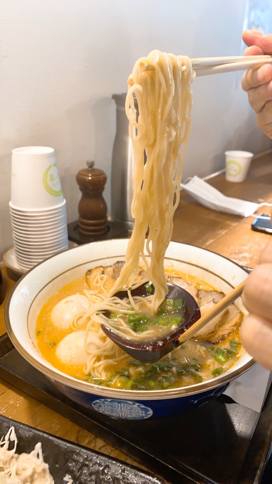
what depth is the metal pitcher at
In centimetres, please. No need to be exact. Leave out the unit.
67
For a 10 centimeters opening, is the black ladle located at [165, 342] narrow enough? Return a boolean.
true
